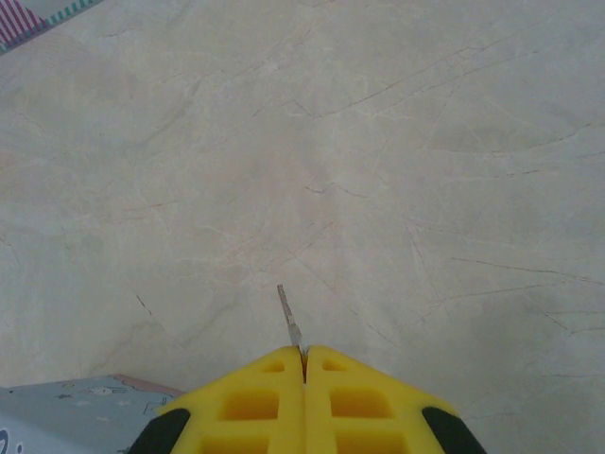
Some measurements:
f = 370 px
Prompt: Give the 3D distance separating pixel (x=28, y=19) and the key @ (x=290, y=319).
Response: 456mm

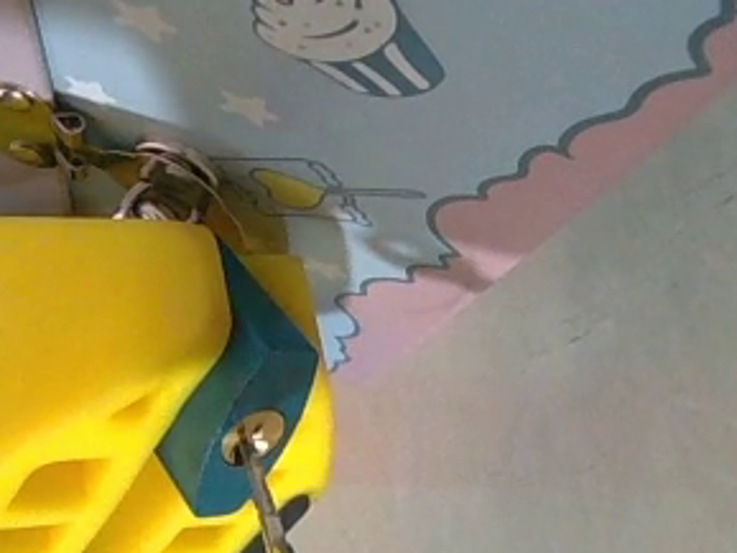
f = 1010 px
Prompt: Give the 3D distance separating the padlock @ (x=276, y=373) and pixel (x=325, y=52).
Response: 36mm

